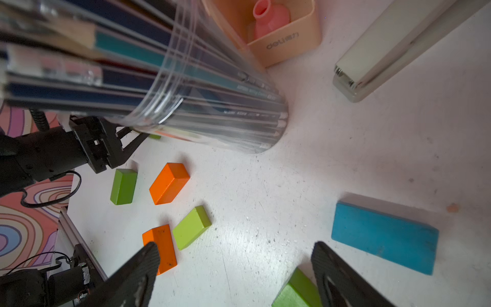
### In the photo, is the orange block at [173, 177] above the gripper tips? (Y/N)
Y

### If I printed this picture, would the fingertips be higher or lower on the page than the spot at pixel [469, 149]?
lower

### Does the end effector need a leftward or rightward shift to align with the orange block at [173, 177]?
left

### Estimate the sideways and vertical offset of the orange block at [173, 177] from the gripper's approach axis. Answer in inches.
left by 3.7 and down by 2.0

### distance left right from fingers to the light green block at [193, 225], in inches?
left by 2.4

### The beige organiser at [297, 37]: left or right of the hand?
right

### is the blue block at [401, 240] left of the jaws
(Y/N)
N

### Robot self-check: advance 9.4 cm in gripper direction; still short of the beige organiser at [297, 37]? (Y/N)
Y

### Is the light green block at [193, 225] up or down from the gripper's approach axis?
down

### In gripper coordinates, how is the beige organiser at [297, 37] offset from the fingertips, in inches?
right by 2.2, up by 4.2 and forward by 5.1

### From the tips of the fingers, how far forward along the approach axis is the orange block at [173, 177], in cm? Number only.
14.1

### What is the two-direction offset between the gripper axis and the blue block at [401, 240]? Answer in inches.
right by 4.7 and down by 0.8

